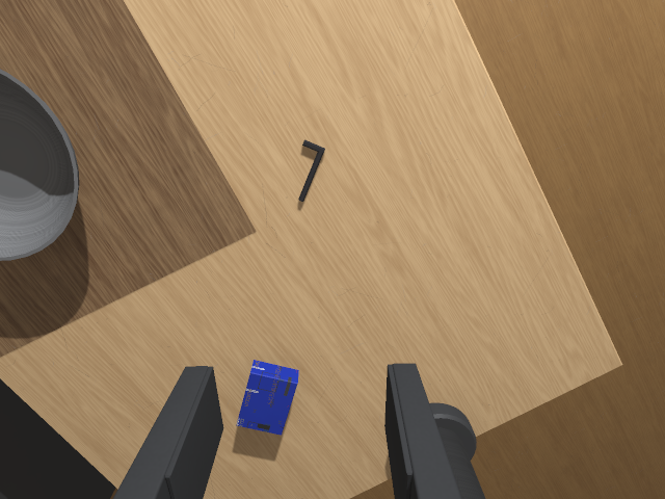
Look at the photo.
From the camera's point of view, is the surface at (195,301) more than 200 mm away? yes
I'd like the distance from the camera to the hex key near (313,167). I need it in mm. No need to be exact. 372 mm
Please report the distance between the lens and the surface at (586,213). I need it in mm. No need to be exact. 1104 mm
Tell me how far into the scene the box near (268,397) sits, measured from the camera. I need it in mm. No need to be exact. 427 mm
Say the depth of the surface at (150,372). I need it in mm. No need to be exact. 441 mm
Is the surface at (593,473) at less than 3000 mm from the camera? yes
